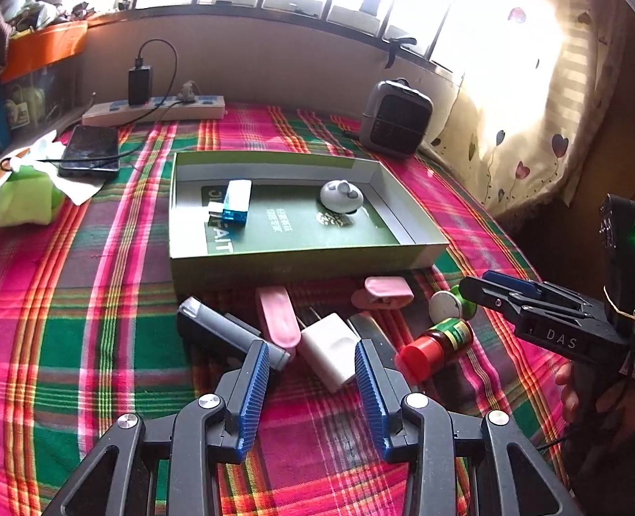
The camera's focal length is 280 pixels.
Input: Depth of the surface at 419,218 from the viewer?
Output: 281 mm.
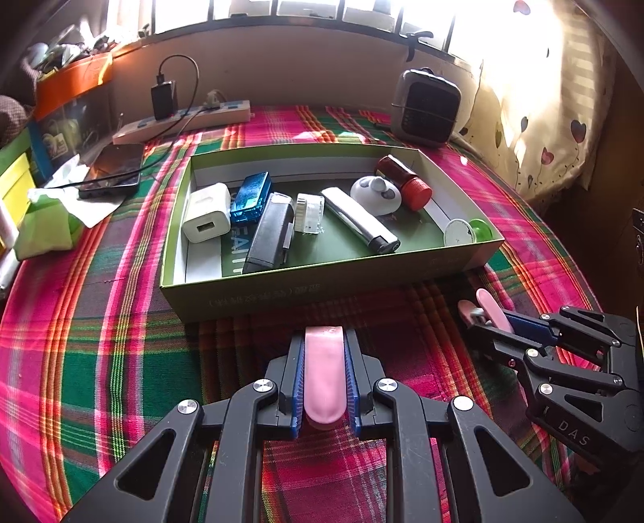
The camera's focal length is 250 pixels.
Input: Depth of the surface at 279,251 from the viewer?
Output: 134 mm.
